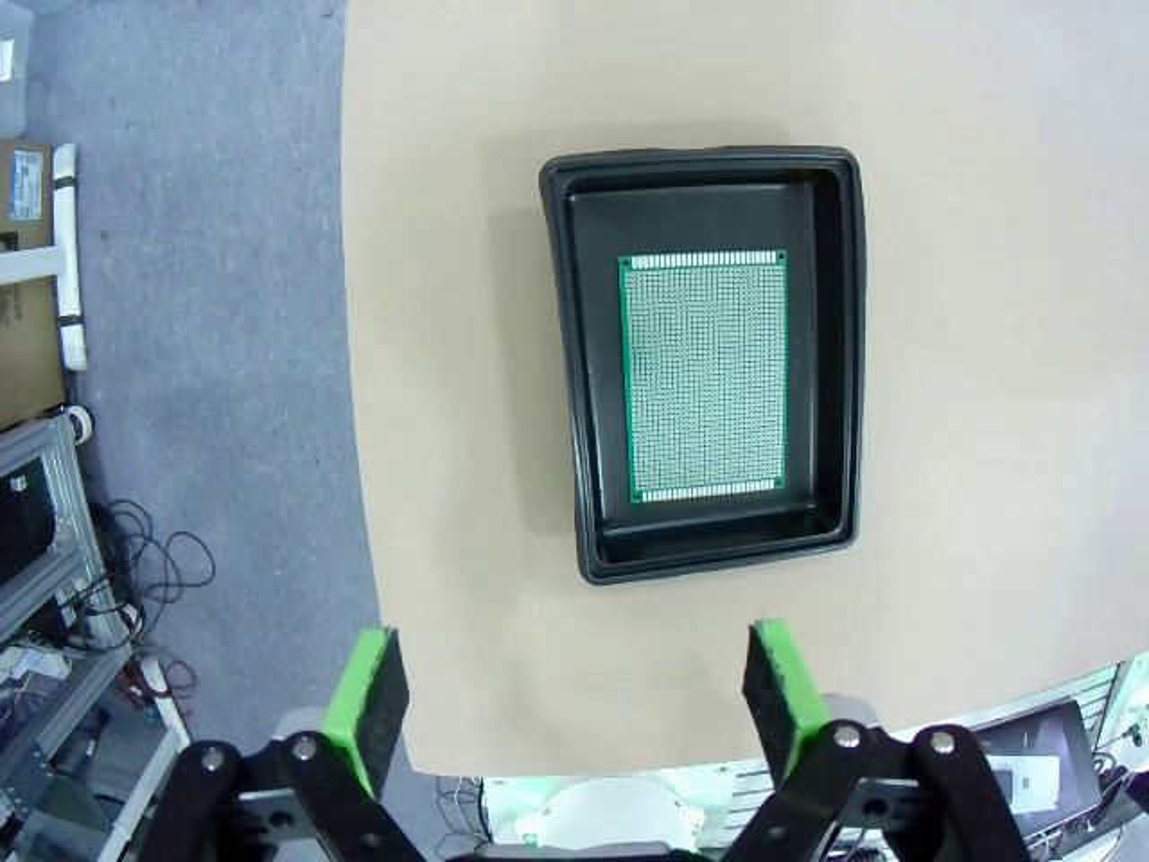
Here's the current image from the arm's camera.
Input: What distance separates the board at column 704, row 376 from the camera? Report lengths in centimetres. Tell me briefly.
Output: The board at column 704, row 376 has a depth from the camera of 30.0 centimetres.
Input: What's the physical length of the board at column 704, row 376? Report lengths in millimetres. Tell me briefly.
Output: Measured along its longest side, the board at column 704, row 376 is about 119 millimetres.
